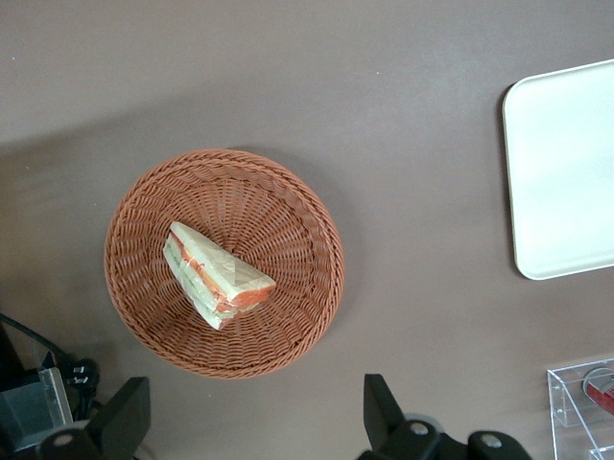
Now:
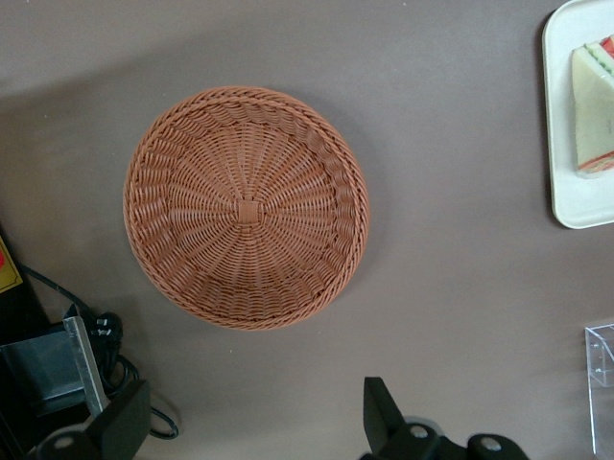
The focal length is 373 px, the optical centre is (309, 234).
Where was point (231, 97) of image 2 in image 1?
[213, 159]
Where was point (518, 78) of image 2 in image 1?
[482, 142]
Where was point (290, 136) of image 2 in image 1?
[269, 192]
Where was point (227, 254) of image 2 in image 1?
hidden
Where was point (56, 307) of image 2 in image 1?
[31, 353]
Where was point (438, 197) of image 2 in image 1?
[410, 250]
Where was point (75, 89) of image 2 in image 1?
[58, 142]
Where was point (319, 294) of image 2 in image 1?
[297, 344]
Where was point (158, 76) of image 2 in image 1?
[142, 132]
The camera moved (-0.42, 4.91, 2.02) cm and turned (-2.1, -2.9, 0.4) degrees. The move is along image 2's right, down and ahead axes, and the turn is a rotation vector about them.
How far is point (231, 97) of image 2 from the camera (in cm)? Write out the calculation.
Same point in image 1: (213, 159)
Lens distortion: small
With the camera's turn undone = (213, 159) rotated by (2.1, 2.9, -0.4) degrees = (232, 146)
Disparity in y = 146 - 97 = 49 px
Pixels from centre = 146 - 234 = -88 px
Depth = (focal length * move down - pixels from centre * move ahead) / disparity = (373 * 4.91 - (-88) * 2.02) / 49 = (1831.43 - (-177.76)) / 49 = 2009.19 / 49 = 41.0 cm
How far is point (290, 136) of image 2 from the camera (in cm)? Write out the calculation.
Same point in image 1: (269, 192)
Lens distortion: small
With the camera's turn undone = (269, 192) rotated by (2.1, 2.9, -0.4) degrees = (288, 179)
Disparity in y = 179 - 136 = 43 px
Pixels from centre = 179 - 234 = -55 px
Depth = (focal length * move down - pixels from centre * move ahead) / disparity = (373 * 4.91 - (-55) * 2.02) / 43 = (1831.43 - (-111.1)) / 43 = 1942.53 / 43 = 45.2 cm
